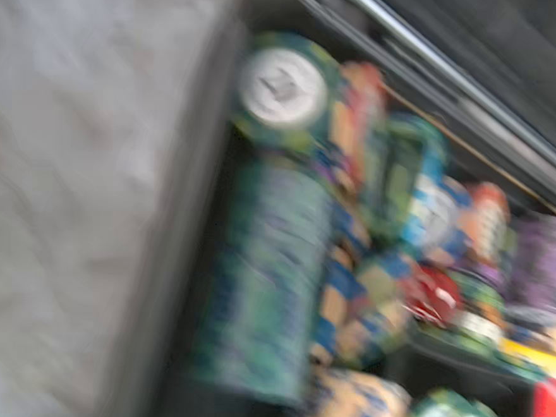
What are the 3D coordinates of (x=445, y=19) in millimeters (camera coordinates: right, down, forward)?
(64, -65, 164)

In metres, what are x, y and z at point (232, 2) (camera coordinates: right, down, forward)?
(-0.017, -0.081, 0.206)

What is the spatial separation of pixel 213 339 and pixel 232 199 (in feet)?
0.141

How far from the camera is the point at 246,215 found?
5.61 inches

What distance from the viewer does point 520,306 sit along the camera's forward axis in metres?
0.185

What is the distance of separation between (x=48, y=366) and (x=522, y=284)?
19.8 centimetres

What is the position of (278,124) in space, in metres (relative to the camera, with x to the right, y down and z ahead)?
(0.002, -0.024, 0.148)

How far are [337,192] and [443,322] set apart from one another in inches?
2.88

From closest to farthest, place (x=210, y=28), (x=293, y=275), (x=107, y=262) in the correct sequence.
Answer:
(x=293, y=275), (x=107, y=262), (x=210, y=28)

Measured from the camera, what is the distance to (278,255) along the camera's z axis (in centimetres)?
13.6

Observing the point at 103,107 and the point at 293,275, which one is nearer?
the point at 293,275

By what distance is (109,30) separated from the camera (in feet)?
0.592

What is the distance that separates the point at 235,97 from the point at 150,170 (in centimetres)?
4.7

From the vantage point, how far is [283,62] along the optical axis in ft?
0.498

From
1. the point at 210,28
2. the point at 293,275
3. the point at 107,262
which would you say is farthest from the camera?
the point at 210,28

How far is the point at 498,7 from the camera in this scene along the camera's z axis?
0.163 meters

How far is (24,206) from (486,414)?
208 millimetres

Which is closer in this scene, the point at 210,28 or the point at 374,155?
the point at 374,155

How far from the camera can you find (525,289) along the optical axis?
18.7cm

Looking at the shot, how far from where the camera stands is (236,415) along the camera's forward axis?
6.13 inches

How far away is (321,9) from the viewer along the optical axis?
0.506 ft

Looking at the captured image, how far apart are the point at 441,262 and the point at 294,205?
0.073 metres

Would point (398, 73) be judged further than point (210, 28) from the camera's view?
No
